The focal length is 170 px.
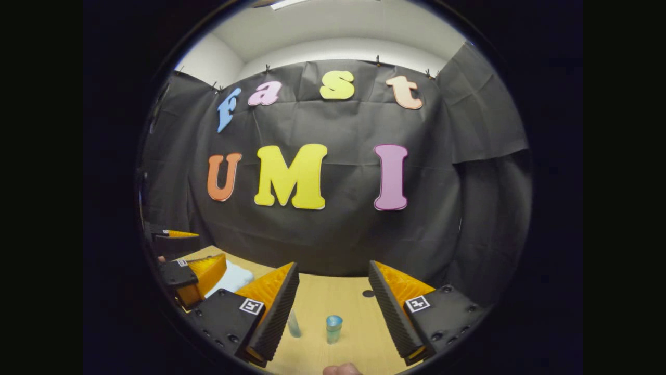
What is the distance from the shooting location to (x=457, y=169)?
668 millimetres

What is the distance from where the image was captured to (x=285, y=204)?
29.63 inches

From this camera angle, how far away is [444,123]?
2.146 ft

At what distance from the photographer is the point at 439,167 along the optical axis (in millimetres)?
669

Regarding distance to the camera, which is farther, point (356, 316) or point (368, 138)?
point (368, 138)

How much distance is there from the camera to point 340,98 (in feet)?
2.230

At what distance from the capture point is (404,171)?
0.677 m

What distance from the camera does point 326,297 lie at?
1.978ft

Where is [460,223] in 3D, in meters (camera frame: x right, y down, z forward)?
(0.671, 0.120, 0.695)

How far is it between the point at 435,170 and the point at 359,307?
2.423 ft

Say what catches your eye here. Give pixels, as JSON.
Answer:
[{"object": "suitcase", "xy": [234, 277]}, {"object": "tube", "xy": [294, 323]}, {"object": "short blue-capped bottle", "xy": [333, 328]}]

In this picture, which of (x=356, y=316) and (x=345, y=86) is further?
(x=345, y=86)

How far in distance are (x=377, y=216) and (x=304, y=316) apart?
540 mm

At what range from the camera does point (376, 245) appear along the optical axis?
0.721 meters

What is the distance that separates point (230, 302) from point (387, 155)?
0.733 metres

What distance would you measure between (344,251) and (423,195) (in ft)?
1.495

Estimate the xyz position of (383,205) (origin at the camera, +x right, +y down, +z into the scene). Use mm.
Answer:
(220, 10, 691)
